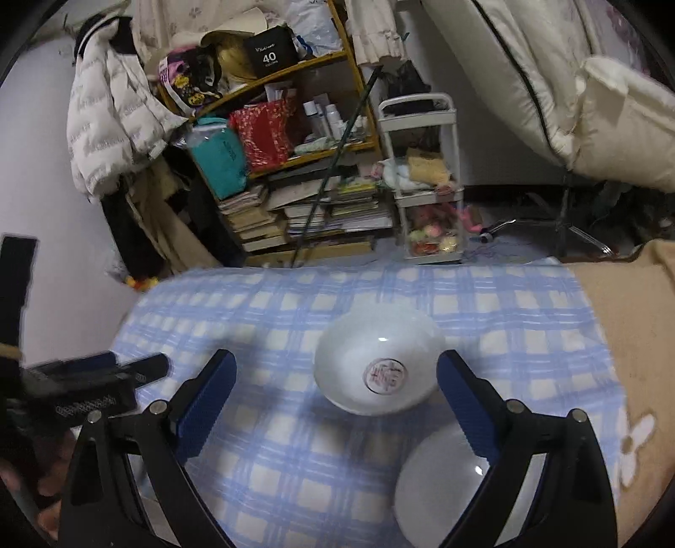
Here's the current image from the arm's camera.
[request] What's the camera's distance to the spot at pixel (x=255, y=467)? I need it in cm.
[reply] It's about 19.4 centimetres away.
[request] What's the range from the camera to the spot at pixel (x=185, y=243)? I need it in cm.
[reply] It's about 100.6 centimetres away.
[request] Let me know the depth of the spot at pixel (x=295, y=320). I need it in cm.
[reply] Roughly 32.3 centimetres from the viewpoint.
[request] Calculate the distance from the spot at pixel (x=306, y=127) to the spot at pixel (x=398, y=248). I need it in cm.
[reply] 59.7 centimetres or so.
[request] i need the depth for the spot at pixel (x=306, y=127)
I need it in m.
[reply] Looks like 0.873 metres.
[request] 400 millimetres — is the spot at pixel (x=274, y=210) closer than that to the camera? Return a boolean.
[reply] False
